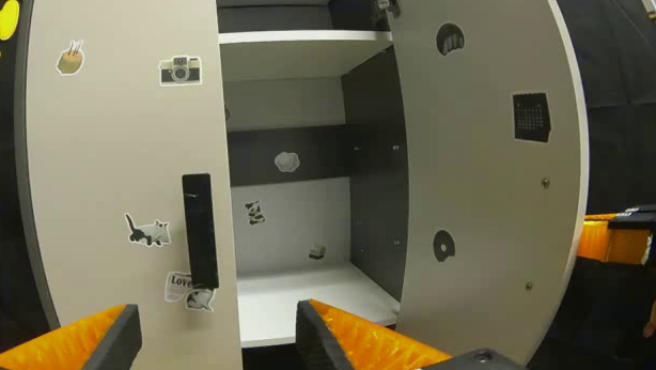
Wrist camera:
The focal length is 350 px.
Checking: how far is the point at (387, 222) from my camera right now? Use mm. The depth of the point at (387, 222) is 569 millimetres.
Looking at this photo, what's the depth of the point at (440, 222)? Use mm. The point at (440, 222) lies at roughly 399 millimetres from the camera.
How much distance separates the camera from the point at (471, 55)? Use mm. The camera is separated from the point at (471, 55) by 299 millimetres.
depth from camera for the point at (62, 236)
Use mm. The distance from the camera to the point at (62, 236) is 319 millimetres.
